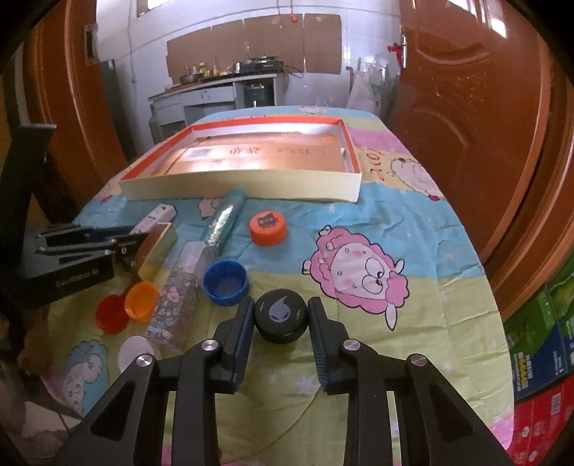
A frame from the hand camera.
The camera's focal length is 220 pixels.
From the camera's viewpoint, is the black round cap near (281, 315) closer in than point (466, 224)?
Yes
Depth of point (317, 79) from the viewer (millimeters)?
1600 mm
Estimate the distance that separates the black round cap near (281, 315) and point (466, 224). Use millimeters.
603 mm
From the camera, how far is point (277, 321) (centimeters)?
10.8 cm
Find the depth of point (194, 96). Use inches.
56.7 in
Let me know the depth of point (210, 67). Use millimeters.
1612 mm
